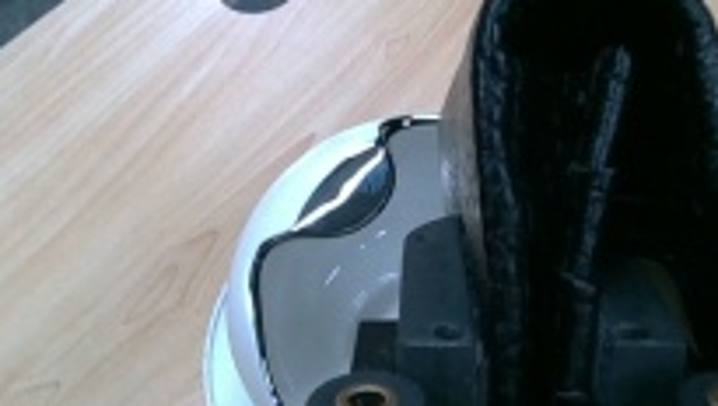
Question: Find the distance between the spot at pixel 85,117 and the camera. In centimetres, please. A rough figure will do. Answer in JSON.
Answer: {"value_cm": 43}

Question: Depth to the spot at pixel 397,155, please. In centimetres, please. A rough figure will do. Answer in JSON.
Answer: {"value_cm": 26}

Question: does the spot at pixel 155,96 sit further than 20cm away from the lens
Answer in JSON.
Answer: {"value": true}

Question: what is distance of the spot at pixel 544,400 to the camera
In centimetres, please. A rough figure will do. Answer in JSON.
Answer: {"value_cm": 8}

